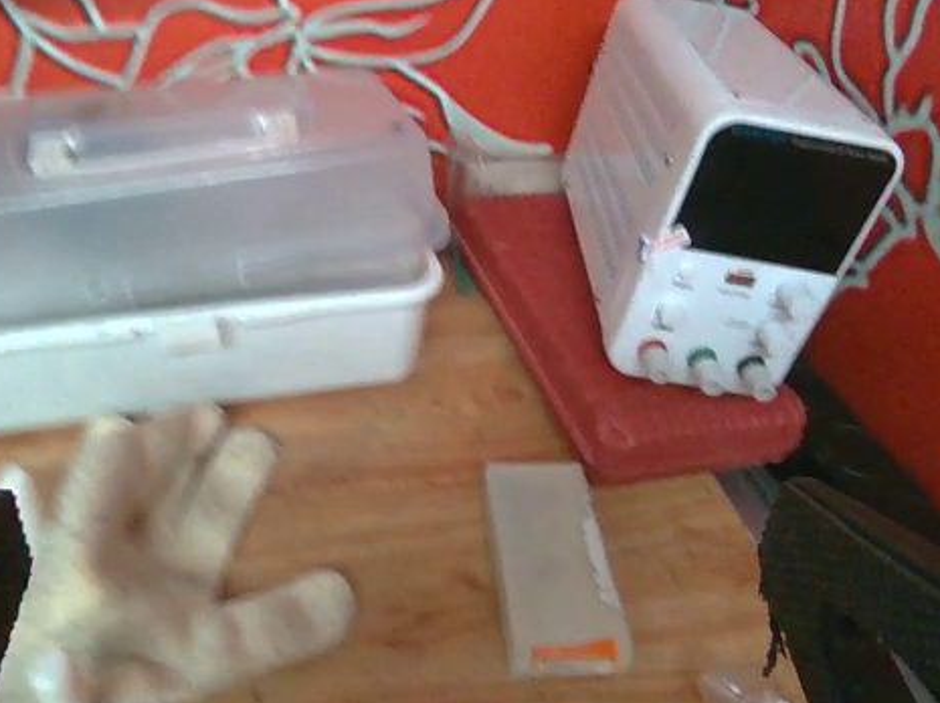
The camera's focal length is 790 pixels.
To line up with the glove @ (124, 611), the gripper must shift left.
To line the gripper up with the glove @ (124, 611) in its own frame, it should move 10cm to the left and 18cm down.
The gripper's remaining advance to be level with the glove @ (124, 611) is 13cm.
